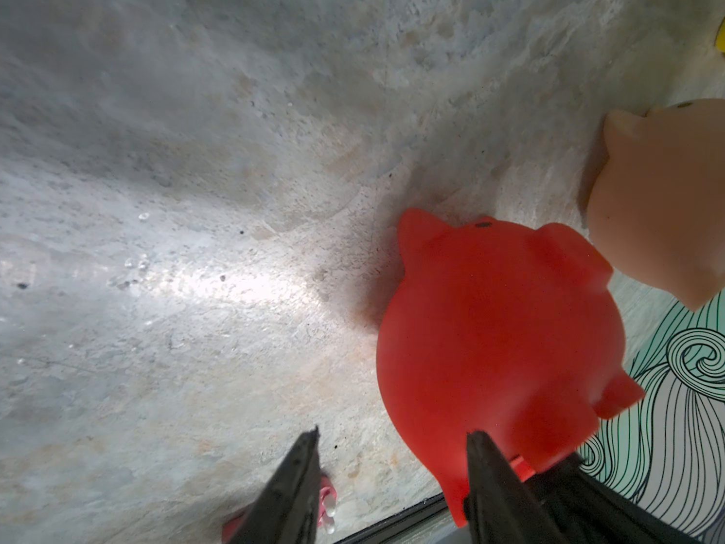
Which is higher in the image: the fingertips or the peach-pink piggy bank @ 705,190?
the peach-pink piggy bank @ 705,190

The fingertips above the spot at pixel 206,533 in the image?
yes

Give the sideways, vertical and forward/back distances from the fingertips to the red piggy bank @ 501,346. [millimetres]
right: 40 / up: 8 / forward: 30

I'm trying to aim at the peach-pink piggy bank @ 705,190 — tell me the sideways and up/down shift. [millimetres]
right: 175 / up: 38

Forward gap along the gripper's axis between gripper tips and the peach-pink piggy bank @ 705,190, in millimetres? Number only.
116

